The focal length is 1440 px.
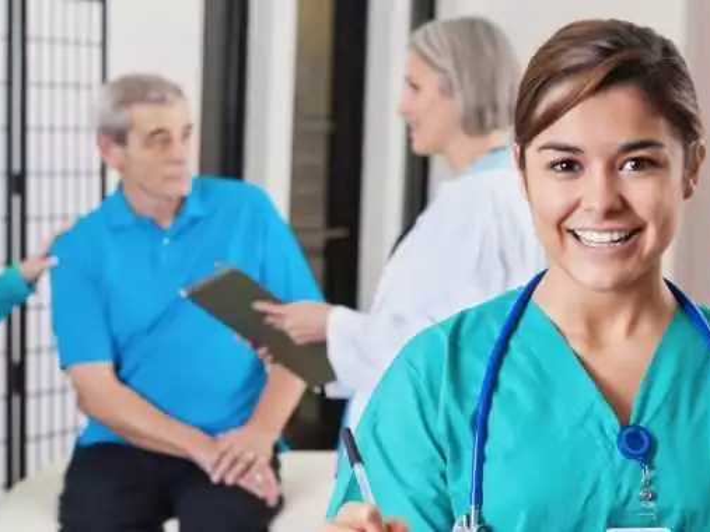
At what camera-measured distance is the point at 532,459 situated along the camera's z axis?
1095 mm

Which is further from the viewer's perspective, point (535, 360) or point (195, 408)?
point (195, 408)

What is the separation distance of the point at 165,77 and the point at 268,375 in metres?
0.54

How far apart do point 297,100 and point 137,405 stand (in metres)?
0.68

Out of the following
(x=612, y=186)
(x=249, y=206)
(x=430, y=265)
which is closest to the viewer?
(x=612, y=186)

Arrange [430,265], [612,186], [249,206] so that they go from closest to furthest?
1. [612,186]
2. [430,265]
3. [249,206]

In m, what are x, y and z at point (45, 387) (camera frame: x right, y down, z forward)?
(-0.52, 0.20, 2.40)

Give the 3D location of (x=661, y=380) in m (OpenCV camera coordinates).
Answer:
(0.24, 0.09, 1.13)

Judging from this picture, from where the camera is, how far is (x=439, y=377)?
114 cm

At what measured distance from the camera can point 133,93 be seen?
7.81 ft

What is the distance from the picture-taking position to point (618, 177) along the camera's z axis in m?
1.10

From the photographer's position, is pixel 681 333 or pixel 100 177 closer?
pixel 681 333

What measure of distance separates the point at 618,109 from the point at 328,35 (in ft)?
5.94

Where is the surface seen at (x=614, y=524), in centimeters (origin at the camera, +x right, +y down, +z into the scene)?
(20, 20, 110)

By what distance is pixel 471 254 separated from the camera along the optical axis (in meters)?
2.10

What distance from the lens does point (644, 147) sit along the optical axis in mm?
1087

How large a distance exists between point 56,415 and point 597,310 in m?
1.48

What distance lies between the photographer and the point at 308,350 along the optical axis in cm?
244

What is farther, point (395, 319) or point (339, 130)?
point (339, 130)

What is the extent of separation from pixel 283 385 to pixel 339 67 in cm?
71

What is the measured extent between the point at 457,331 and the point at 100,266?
1.35 meters

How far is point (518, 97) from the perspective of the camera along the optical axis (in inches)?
44.7

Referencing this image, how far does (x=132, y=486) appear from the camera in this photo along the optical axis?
7.93 feet
